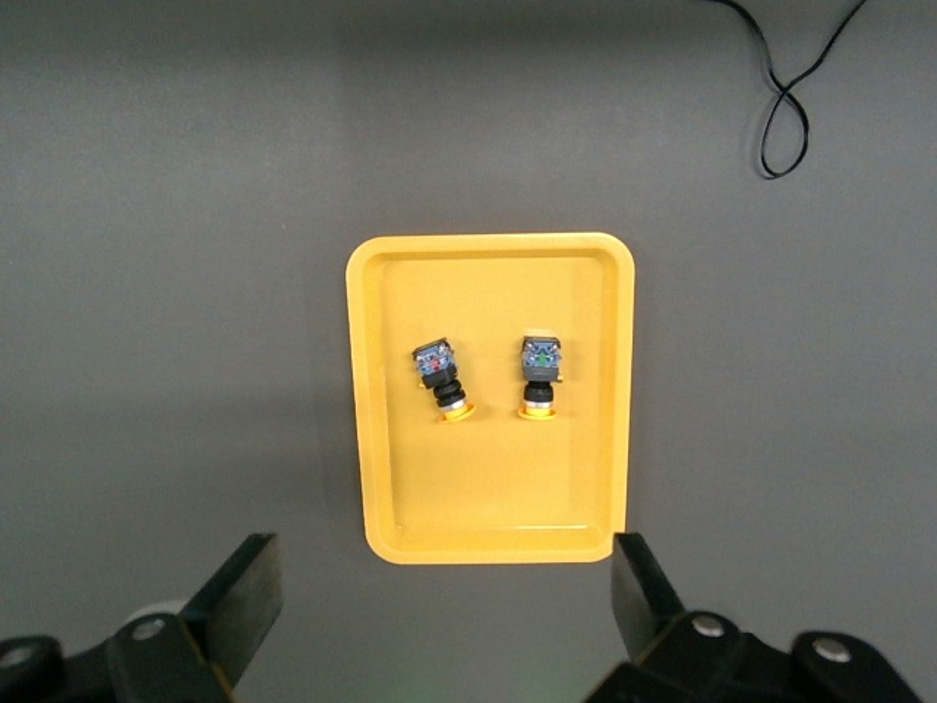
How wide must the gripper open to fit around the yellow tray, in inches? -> 10.3
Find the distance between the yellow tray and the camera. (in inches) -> 23.3
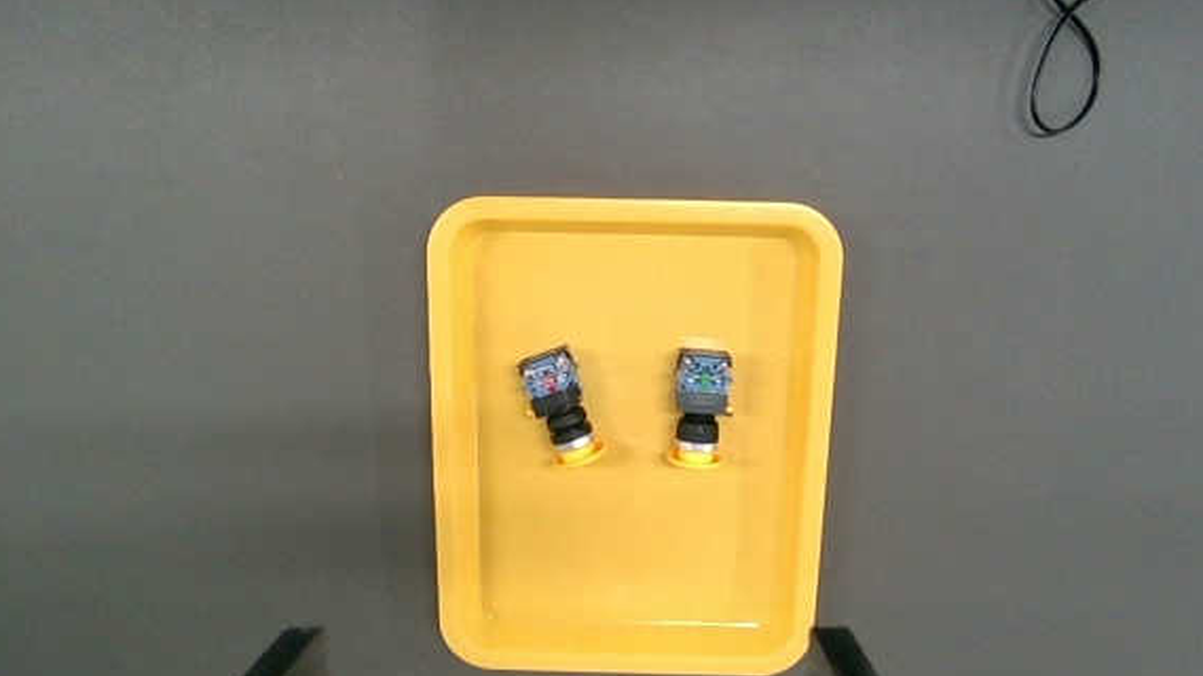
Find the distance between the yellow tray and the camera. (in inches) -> 23.4
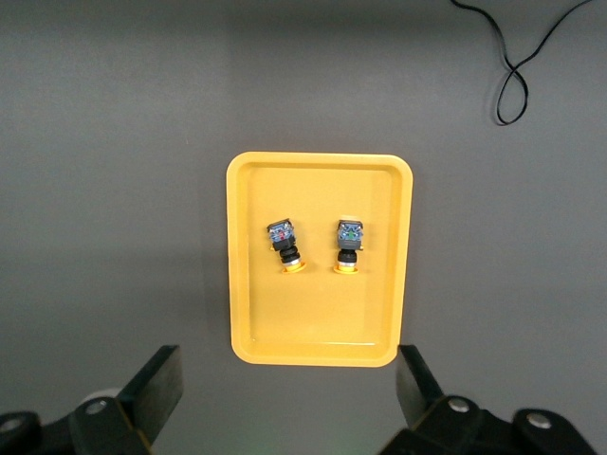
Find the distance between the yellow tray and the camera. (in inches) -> 23.4
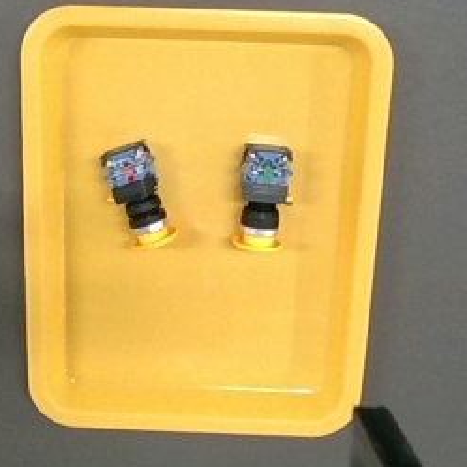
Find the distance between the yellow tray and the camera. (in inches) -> 23.3
